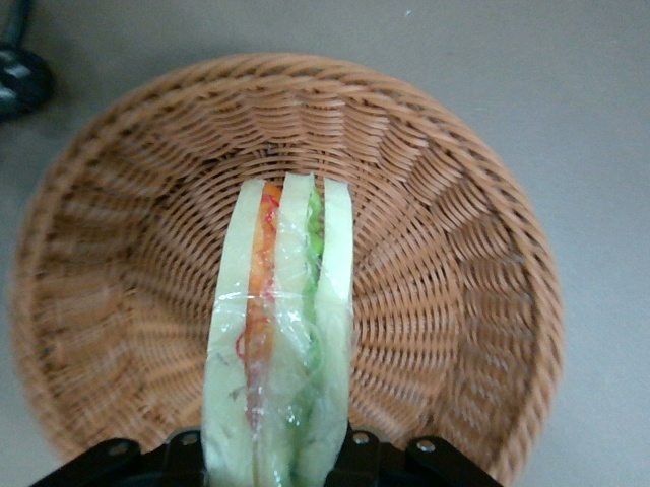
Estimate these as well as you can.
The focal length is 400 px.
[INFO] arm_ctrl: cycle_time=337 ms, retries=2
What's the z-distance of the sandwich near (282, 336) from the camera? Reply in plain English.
That's 13.8 cm.
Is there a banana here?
No, there isn't one.
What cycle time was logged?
The logged cycle time was 337 ms.
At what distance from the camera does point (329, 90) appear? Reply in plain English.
That's 18.4 cm.
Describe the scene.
A clear-wrapped sandwich with orange and green fillings is held between dark gripper jaws over a round, woven brown basket. The basket rests on a plain grey surface. Part of a dark object shows in the top left corner.
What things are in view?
A wrapped sandwich, a wicker basket, black gripper jaws and part of a dark object.
